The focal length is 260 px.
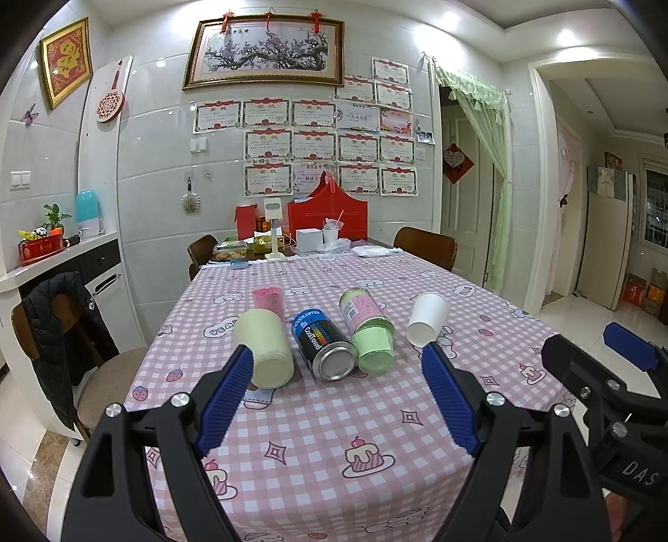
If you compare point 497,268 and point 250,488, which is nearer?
point 250,488

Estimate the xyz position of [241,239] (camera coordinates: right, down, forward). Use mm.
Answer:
(-483, -202, 1238)

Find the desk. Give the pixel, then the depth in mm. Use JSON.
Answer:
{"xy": [317, 417], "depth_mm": 271}

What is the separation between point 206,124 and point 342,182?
883 mm

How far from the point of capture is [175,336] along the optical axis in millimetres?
416

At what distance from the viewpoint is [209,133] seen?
1.135 metres

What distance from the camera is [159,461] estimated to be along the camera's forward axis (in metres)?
0.170

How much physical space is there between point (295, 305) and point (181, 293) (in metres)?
1.144

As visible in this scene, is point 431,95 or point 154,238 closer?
point 154,238

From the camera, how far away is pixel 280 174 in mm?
1339

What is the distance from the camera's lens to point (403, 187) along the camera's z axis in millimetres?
1586

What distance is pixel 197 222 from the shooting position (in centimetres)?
127.2

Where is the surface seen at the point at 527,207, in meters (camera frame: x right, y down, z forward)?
(1.714, -0.649, 1.778)

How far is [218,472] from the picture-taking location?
0.592 feet

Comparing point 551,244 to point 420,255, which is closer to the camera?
point 420,255

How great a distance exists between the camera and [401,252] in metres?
1.056

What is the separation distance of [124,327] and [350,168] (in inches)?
65.64

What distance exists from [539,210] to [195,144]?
102.75 inches
